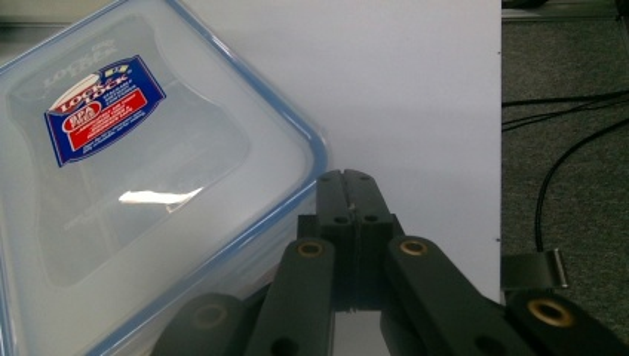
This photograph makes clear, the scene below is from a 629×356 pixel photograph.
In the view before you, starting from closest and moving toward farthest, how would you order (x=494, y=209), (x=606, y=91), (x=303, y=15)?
(x=494, y=209) < (x=303, y=15) < (x=606, y=91)

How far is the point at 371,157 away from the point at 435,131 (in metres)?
0.039

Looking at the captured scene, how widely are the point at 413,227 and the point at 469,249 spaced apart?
1.05 inches

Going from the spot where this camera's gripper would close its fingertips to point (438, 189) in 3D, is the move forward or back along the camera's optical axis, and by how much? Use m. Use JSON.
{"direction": "forward", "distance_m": 0.053}

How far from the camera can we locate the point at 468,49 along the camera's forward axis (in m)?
0.204

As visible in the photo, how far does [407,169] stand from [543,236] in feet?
2.558

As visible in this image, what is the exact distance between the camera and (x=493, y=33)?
0.676 feet

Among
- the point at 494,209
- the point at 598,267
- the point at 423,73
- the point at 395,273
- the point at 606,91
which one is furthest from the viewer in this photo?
the point at 606,91

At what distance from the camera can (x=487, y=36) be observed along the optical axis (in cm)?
20.7

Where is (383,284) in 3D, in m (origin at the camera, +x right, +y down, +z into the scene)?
(0.017, 0.026, 0.080)

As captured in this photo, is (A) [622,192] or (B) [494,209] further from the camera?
(A) [622,192]

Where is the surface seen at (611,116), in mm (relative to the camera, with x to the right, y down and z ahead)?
(806, -165, 866)

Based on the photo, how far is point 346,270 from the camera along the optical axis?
0.265ft

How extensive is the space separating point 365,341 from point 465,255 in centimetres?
5.9

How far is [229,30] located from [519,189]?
830 mm

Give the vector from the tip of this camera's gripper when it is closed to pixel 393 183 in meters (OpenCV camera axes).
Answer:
(0.034, -0.003, 0.059)

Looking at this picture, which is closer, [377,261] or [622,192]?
[377,261]

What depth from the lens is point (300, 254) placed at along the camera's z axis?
0.071 metres

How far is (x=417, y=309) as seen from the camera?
0.187 feet

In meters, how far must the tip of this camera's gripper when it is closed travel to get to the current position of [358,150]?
0.078

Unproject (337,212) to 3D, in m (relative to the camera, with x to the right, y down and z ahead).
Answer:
(0.006, 0.009, 0.085)

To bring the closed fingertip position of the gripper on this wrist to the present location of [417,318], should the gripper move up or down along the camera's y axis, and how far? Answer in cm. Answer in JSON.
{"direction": "down", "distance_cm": 1.8}

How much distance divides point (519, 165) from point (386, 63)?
2.655ft

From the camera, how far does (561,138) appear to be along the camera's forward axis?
86.2 cm

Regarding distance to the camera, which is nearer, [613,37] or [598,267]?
[598,267]

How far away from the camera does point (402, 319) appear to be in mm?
68

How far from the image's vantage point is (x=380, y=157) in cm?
18.1
